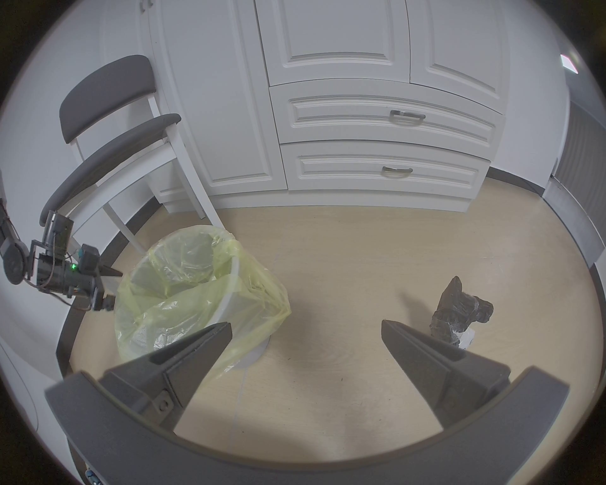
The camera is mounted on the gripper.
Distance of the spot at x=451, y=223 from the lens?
about 20.3 inches

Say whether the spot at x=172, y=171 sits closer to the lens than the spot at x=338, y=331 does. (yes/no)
no

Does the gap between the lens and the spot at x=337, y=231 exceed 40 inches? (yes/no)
no

